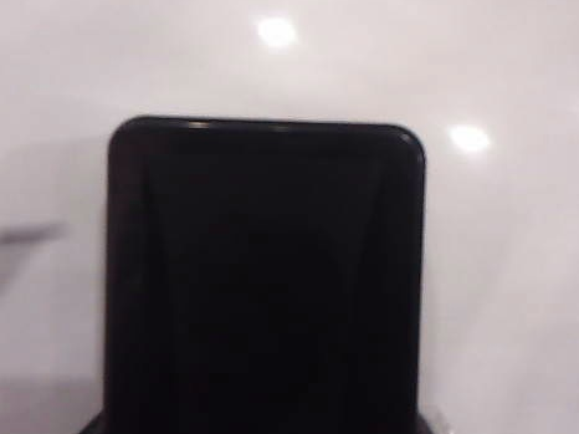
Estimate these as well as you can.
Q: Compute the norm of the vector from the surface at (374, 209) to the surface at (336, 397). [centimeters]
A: 3.1
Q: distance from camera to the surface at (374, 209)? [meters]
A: 0.092
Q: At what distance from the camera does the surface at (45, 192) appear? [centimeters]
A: 11.6
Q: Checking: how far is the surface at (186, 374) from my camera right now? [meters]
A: 0.091
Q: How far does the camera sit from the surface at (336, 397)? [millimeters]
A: 92
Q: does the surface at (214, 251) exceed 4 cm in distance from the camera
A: Yes.
